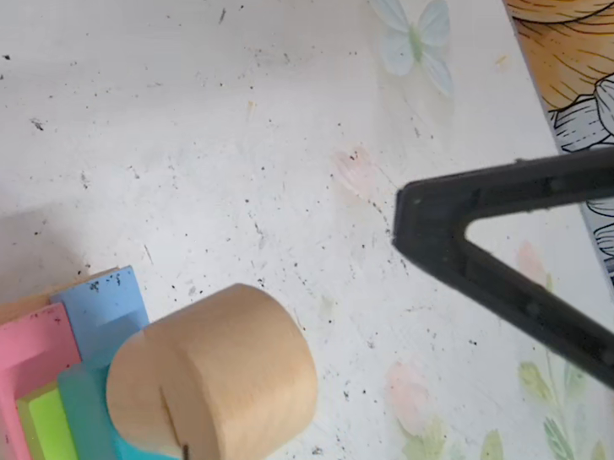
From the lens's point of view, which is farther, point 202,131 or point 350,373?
point 350,373

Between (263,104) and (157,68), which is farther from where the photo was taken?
(263,104)

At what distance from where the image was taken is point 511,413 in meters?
0.44

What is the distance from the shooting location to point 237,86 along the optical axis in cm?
31.5

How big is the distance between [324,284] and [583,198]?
0.21 metres

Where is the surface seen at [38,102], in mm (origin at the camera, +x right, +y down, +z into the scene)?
(-119, -53, 230)

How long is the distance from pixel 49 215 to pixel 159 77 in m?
0.09

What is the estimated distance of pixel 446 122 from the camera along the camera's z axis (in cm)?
45.9

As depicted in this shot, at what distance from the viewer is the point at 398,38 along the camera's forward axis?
0.44 metres

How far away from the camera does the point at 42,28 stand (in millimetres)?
237

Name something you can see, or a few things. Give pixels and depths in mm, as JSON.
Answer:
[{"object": "teal block", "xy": [107, 447], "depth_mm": 147}, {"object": "green block", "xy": [50, 439], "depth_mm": 157}, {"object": "flat pink brick", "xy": [20, 354], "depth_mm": 167}, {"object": "light blue brick", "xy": [99, 302], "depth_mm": 189}, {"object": "short tan wooden cylinder", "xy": [217, 382], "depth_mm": 113}]

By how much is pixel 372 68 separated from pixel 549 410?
0.27 metres

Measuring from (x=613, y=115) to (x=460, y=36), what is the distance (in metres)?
0.22

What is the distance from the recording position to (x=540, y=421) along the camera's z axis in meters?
0.46

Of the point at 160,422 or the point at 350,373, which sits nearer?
the point at 160,422

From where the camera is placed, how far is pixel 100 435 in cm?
14.8

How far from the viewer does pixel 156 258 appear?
259 millimetres

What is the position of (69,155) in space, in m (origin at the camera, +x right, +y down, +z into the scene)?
(-0.106, -0.031, 0.236)
